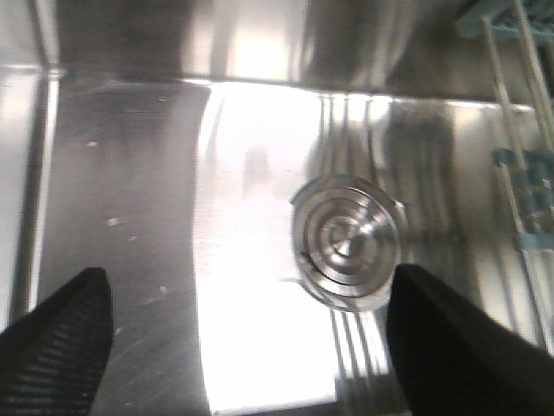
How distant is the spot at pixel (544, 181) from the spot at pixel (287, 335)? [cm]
It comes to 24.0 cm.
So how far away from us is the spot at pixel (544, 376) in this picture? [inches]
Close to 3.0 in.
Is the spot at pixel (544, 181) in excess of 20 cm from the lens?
Yes.
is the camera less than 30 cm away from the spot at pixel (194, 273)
No.
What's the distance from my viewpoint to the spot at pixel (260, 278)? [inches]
17.6 in.
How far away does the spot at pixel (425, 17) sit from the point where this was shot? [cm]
Roughly 43.1 cm from the viewpoint.
